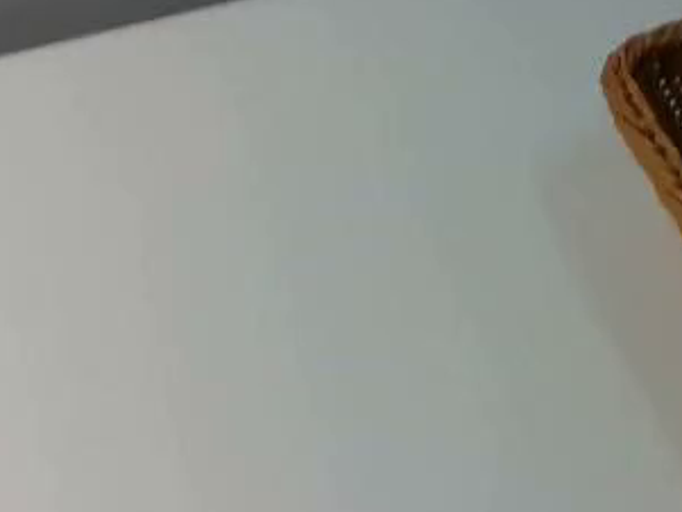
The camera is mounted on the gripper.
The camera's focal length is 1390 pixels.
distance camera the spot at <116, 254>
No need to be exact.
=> I'd estimate 66 cm.
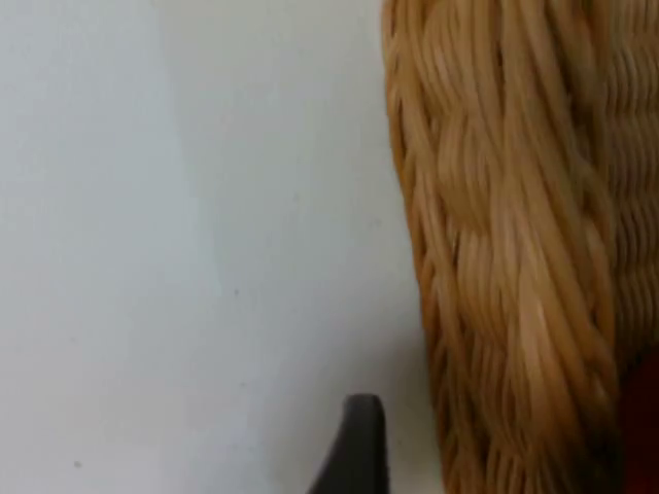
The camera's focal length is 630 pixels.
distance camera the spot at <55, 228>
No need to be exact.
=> I'd estimate 12 cm.
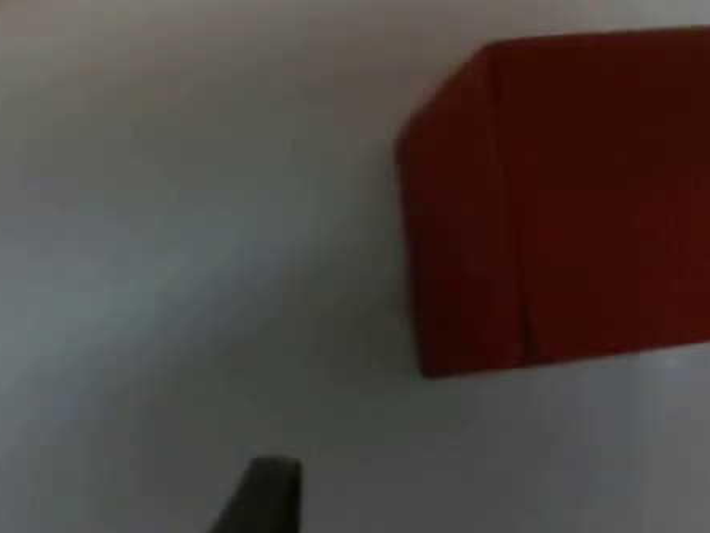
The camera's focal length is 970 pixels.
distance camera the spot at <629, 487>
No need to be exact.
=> I'd estimate 19 cm.
